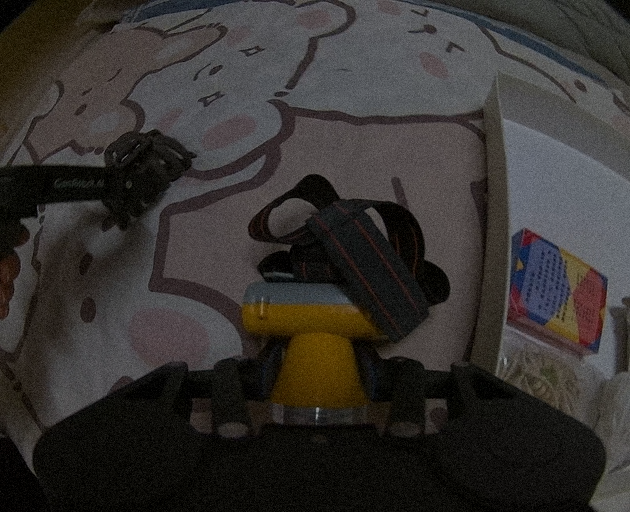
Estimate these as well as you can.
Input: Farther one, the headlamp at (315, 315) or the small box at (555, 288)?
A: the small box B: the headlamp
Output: A
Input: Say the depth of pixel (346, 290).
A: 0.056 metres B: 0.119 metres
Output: B
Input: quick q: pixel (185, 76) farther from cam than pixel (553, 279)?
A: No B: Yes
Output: B
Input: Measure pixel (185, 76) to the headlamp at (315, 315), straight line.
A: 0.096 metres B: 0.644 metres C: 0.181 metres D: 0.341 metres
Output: D
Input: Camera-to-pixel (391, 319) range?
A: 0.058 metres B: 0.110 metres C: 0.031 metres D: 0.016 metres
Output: B
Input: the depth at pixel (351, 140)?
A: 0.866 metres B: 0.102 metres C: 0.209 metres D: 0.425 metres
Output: C
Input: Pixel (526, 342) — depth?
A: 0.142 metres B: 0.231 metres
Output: A
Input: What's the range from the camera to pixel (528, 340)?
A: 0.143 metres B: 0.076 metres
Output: A
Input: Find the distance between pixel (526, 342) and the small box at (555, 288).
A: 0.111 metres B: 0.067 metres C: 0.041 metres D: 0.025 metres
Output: C
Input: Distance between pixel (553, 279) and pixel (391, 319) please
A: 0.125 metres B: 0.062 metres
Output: A
